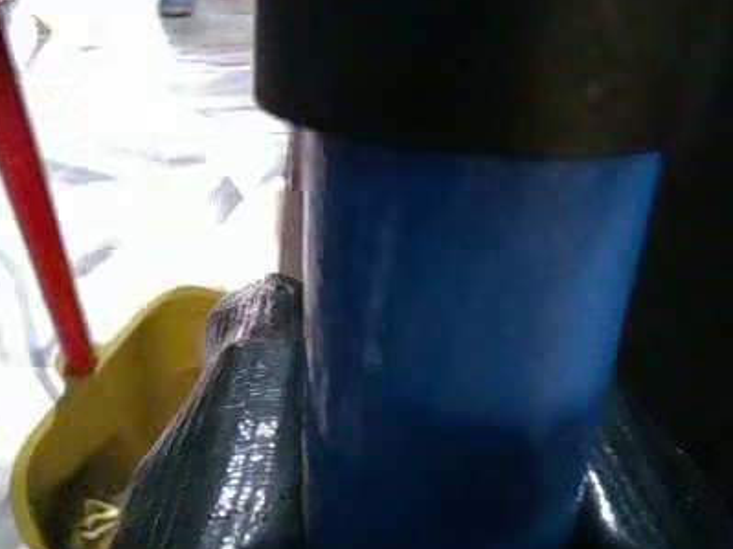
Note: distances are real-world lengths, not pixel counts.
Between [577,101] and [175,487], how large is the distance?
43 mm

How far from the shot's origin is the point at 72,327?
485mm

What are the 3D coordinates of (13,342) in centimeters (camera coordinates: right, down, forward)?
(-55.9, 10.7, 114.8)

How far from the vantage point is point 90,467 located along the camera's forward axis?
56.6 centimetres

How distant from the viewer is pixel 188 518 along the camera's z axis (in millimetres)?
56

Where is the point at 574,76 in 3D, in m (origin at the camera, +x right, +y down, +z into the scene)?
(0.016, -0.015, 0.057)

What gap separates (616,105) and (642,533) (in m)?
0.033

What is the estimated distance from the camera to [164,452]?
6.4cm

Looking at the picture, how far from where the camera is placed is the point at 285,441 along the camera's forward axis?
0.063m

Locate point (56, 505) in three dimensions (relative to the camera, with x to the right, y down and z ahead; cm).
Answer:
(-22.8, 16.9, 53.3)

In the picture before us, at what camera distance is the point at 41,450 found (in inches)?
19.98

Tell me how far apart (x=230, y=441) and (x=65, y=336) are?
471mm

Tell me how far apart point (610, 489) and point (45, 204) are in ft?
1.395

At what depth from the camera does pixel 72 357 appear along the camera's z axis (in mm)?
507

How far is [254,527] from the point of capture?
2.18 inches

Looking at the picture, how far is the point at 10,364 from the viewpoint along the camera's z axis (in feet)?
3.645
